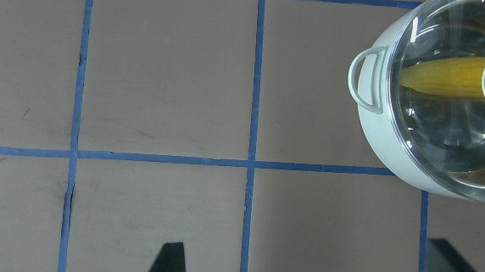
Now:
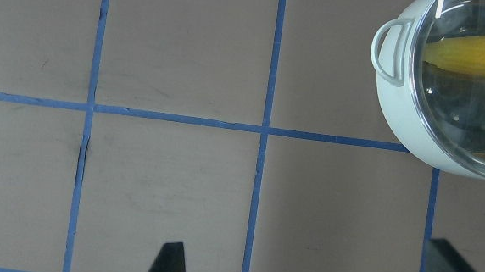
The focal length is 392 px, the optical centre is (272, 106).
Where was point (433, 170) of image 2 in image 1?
[422, 193]
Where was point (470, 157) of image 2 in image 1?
[452, 178]
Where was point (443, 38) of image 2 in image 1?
[418, 62]
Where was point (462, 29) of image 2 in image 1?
[436, 51]
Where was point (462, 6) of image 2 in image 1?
[434, 29]
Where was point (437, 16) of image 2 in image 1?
[412, 40]
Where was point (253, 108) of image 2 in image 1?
[237, 142]
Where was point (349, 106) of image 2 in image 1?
[334, 134]
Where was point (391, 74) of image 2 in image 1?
[369, 103]
